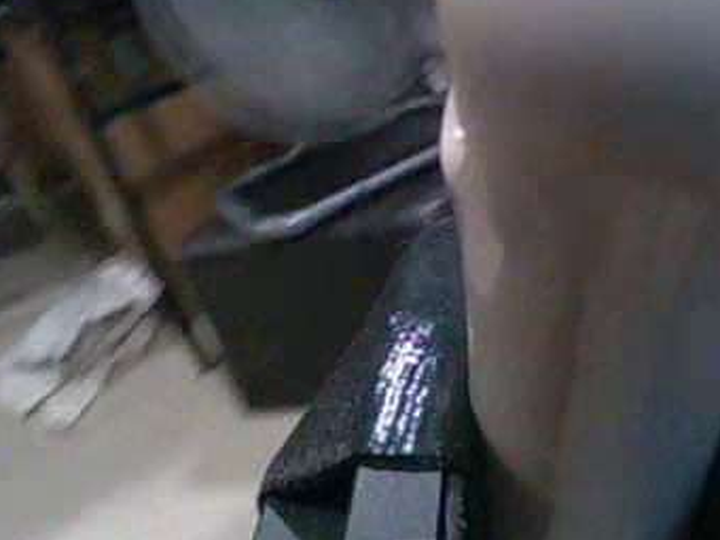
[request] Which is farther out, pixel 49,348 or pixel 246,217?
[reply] pixel 49,348
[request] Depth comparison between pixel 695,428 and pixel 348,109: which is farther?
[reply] pixel 348,109
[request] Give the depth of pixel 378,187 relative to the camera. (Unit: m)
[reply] 1.074
